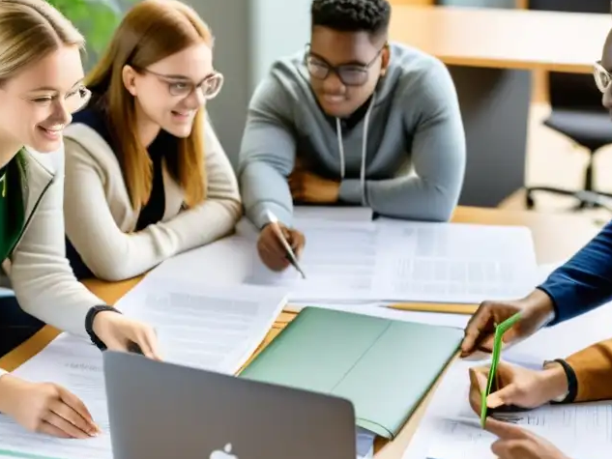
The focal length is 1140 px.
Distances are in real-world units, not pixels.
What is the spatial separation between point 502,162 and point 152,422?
8.94 feet

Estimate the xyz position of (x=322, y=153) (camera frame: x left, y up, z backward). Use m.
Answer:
(-0.03, 0.16, -2.37)

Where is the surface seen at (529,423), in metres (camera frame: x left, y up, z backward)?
(-0.28, -0.24, -1.42)

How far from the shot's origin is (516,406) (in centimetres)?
145

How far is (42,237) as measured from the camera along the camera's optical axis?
1813 millimetres

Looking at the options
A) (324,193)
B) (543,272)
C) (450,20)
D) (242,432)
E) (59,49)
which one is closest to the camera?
(242,432)

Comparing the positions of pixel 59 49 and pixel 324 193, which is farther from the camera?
pixel 324 193

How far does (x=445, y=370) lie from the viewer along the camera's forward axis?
157 centimetres

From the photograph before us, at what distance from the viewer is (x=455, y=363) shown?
1.60 m

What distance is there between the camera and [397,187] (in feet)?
7.27

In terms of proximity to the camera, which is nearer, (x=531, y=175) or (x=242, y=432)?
(x=242, y=432)

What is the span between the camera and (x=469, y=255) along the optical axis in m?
2.00

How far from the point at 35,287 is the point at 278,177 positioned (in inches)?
24.5

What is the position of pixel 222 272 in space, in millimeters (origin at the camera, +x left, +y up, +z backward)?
(142, -73, -1968)

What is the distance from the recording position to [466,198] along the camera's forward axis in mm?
3620

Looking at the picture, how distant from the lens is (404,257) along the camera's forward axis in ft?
6.54

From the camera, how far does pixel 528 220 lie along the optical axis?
2197 millimetres

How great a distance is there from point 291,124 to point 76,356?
2.88 ft

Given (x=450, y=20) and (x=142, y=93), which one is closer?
(x=142, y=93)

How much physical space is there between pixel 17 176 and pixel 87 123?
273mm

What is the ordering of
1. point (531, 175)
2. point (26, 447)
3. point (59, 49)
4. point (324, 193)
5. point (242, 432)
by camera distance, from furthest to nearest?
1. point (531, 175)
2. point (324, 193)
3. point (59, 49)
4. point (26, 447)
5. point (242, 432)

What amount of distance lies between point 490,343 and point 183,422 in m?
0.64

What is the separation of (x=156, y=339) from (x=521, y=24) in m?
2.31
